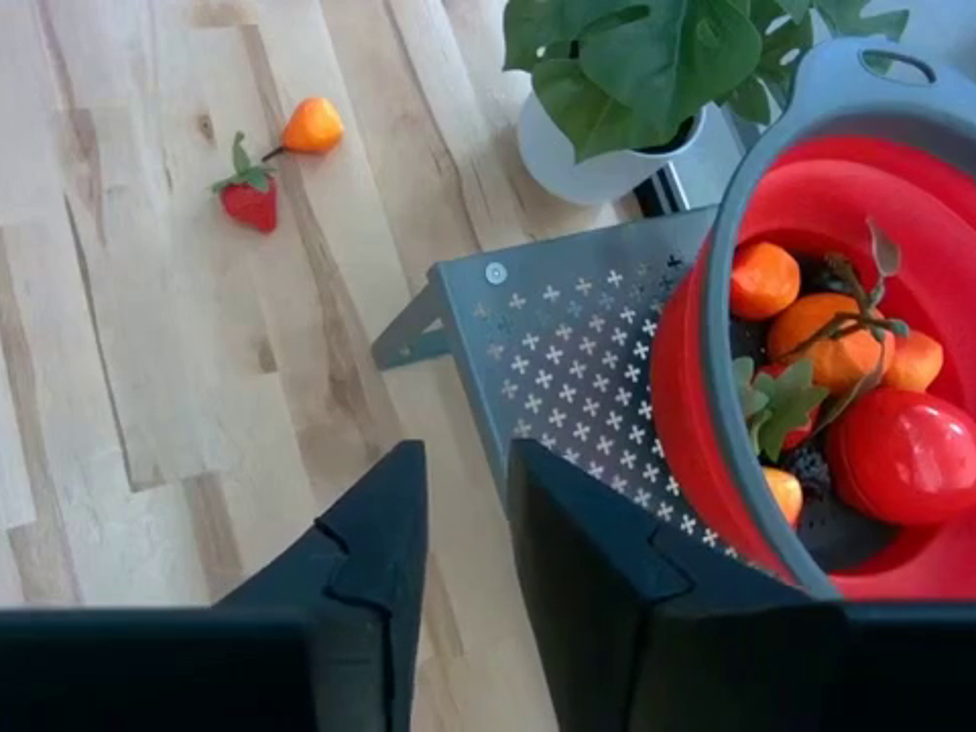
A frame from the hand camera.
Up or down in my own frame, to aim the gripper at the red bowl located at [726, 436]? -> down
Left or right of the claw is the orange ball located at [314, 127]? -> left
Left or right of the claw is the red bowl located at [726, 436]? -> right
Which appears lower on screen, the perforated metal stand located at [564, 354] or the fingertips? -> the fingertips
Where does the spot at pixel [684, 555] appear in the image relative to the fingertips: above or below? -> below
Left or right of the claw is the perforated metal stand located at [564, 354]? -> right
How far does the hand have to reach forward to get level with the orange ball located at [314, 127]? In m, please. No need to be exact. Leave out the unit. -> 0.31
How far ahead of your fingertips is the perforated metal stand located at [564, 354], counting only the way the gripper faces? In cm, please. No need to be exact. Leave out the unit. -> 15
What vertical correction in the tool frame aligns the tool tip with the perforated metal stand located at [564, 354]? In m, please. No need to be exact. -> 0.03 down
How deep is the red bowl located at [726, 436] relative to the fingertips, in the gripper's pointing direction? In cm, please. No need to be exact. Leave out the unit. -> 7
